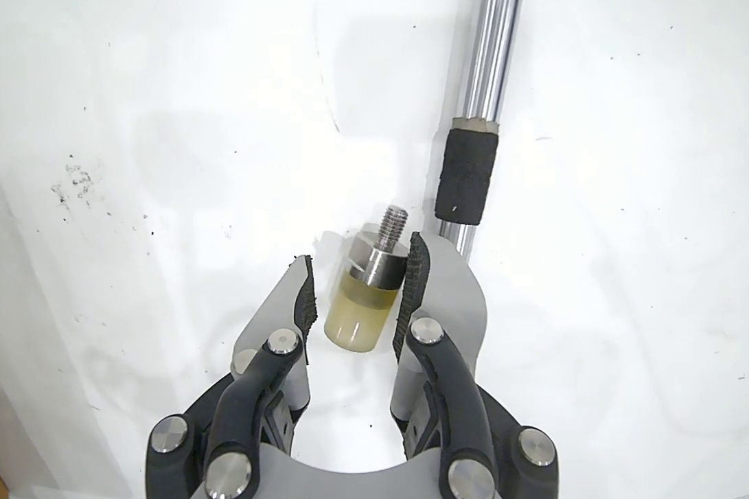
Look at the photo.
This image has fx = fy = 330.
- Between the tabletop at <146, 73> and the bright steel rod at <498, 3>, which is further from where the shot was taken? Tell me briefly.
- The tabletop sits farther back.
- How much distance lies between the black foam sleeve at <467, 168> and the tabletop at <146, 73>, point to point? Tell me briefly.
- Close to 5 in.
- I'm wondering whether the black foam sleeve at <467, 168> is less wide than 0.3 in. True or false?
- false
- The black foam sleeve at <467, 168> is how far from the camera? Tell me briefly.
- 5 in or so.
